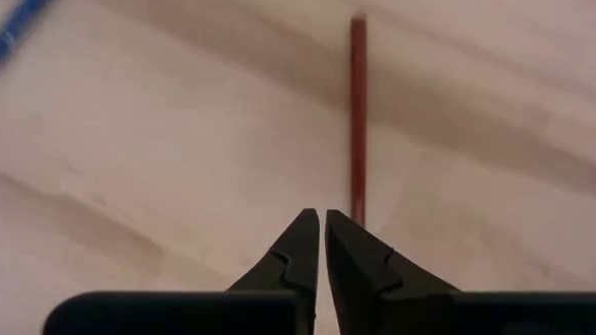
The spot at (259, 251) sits 17.9 centimeters from the camera.
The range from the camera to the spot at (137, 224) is 18.4 centimeters.
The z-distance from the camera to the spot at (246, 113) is 16.8 centimeters.
